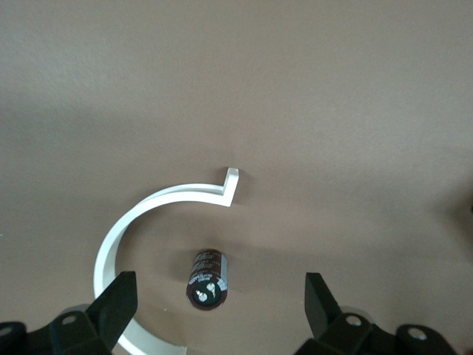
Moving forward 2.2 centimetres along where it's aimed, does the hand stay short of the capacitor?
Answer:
Yes
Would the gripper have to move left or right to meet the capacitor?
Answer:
For the capacitor, it's left.
